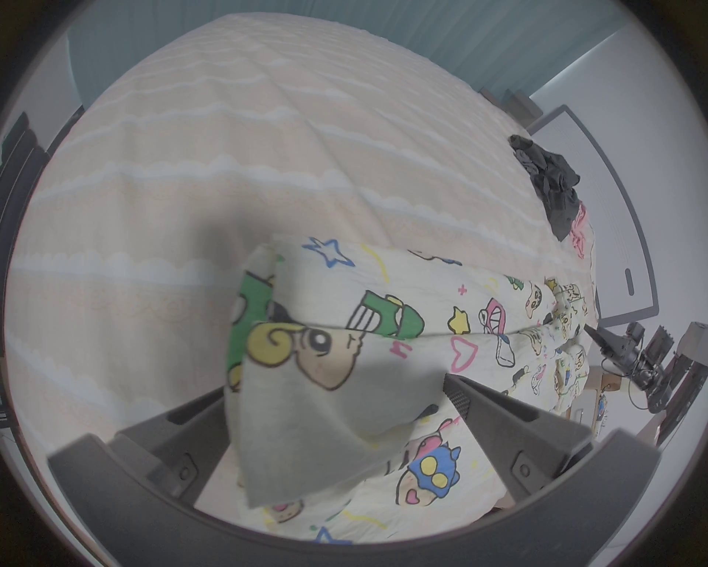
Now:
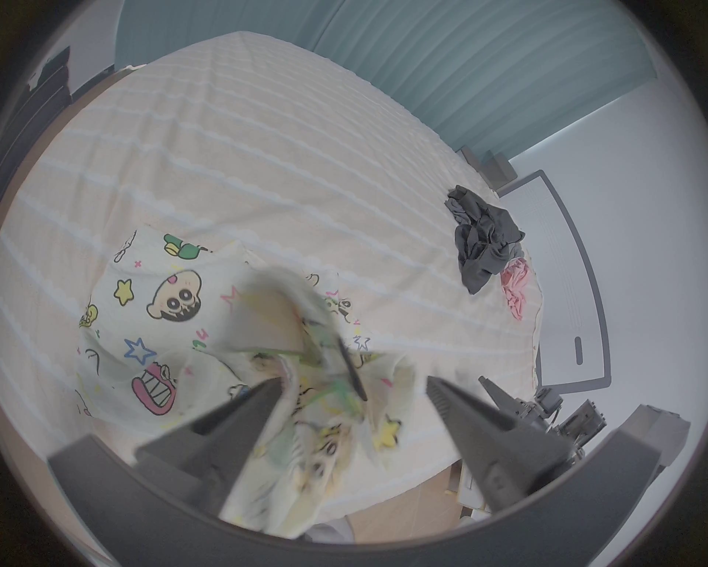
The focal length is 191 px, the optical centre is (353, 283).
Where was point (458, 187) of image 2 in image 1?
[519, 138]
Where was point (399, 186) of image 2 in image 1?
[491, 146]
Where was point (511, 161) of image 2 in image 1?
[532, 97]
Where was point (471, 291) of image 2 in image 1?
[559, 239]
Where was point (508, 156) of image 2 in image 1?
[528, 93]
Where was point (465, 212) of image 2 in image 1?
[532, 161]
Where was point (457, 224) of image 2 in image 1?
[529, 174]
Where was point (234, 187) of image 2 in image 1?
[416, 162]
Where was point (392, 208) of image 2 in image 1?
[502, 170]
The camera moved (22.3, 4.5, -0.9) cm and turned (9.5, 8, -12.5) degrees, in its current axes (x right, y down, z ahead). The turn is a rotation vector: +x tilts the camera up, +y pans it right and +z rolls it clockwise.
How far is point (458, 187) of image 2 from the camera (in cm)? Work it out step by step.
Match in image 1: (519, 138)
Lens distortion: too large to triangulate
Depth by eye: about 58.2 cm
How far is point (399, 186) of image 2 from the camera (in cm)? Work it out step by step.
Match in image 1: (491, 146)
Lens distortion: too large to triangulate
Depth by eye: about 43.0 cm
